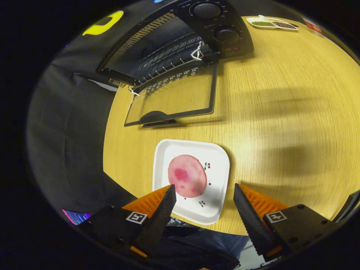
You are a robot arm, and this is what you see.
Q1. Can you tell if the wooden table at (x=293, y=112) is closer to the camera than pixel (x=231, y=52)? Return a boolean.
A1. true

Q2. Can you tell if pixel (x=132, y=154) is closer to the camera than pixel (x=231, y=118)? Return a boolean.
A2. false

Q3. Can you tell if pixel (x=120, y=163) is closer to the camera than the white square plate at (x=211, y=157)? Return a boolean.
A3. false

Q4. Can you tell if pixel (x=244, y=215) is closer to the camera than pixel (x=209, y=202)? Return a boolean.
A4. true

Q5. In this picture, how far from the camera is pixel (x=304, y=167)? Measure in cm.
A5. 8.9 cm

